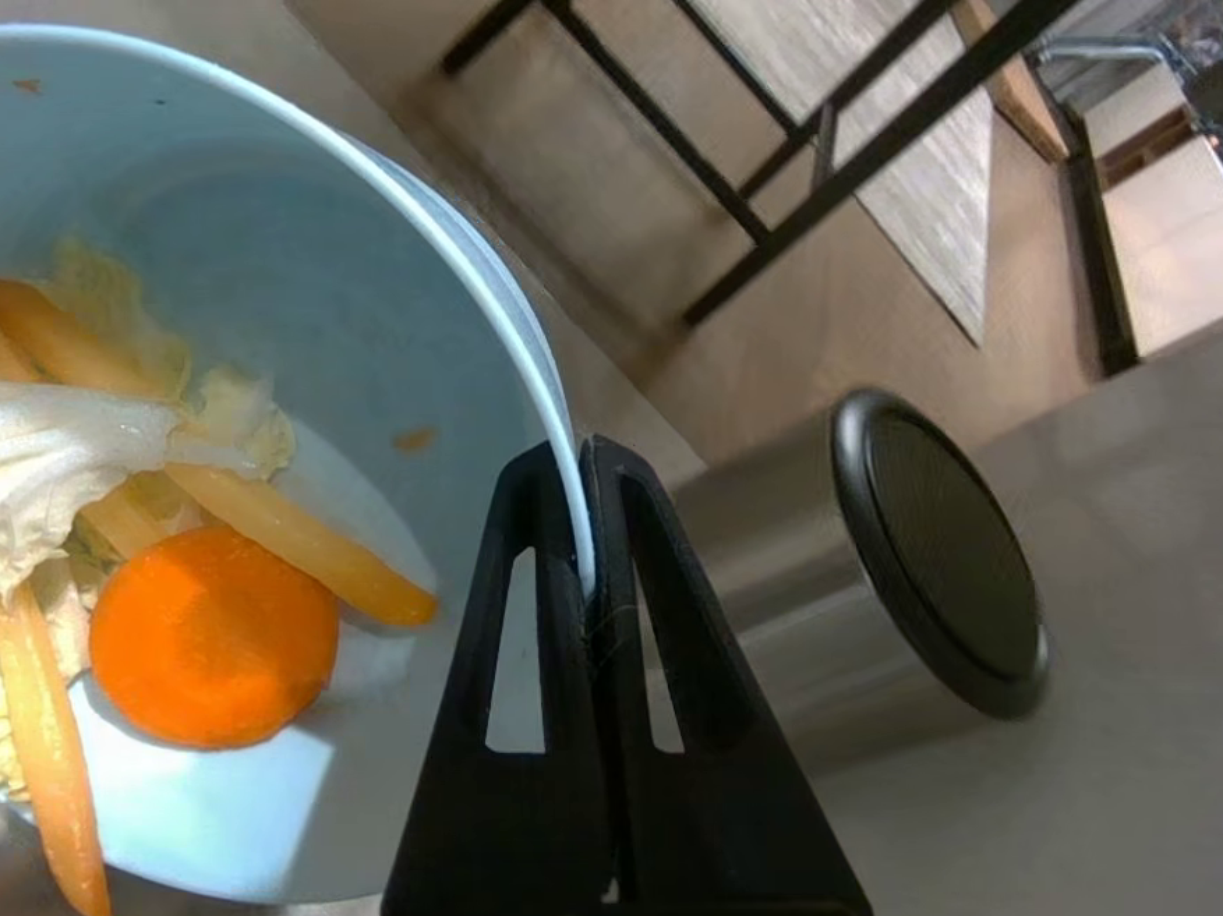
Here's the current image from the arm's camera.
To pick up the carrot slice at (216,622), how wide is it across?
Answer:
1.7 inches
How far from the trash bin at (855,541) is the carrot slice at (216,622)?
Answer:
14.7 inches
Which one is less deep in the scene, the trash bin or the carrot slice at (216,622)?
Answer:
the carrot slice
